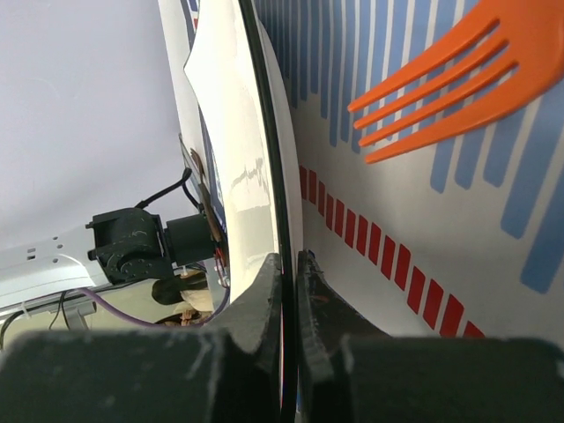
the plate seen at [231, 132] range from camera: 9.9 inches.
the plate seen at [231, 132] distance from the surface at [206, 64]: 2.1 inches.
the placemat seen at [495, 221] depth estimate: 3.1 inches.
depth reading for the surface at [538, 229]: 2.8 inches.
lens-to-fork seen at [538, 51] distance: 2.4 inches.
the surface at [499, 35] depth (from camera): 2.7 inches.
